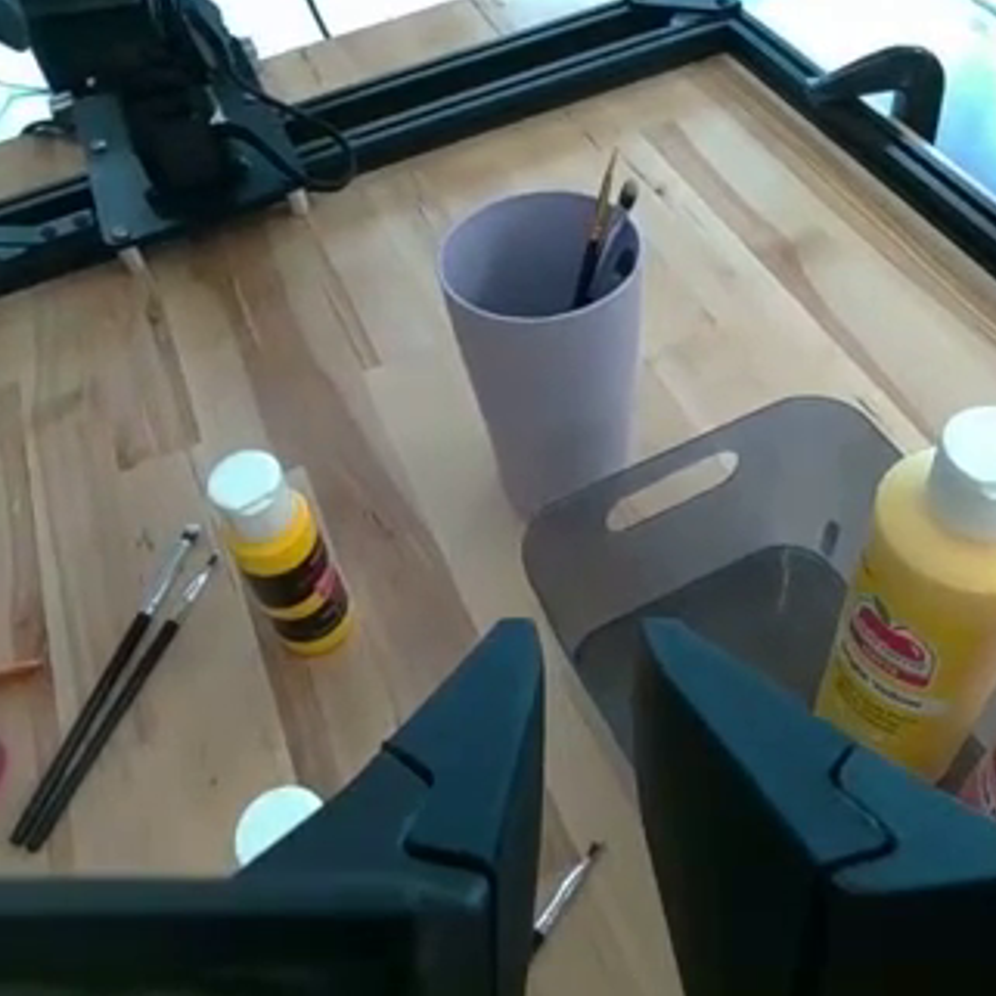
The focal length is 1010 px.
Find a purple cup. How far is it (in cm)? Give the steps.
Position in the image: (550, 352)
Endpoints: (470, 369), (641, 323)
Apparent size = √((641 − 470)² + (369 − 323)²) = 177 px
True size ≈ 6.5 cm
Depth = focal length × true size ÷ apparent size = 1010 × 6.5 ÷ 177 = 37.1 cm
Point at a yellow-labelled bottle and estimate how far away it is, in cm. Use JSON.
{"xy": [969, 522], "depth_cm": 24.7}
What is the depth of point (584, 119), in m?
0.642
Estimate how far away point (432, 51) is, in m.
0.703
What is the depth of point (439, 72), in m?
0.669
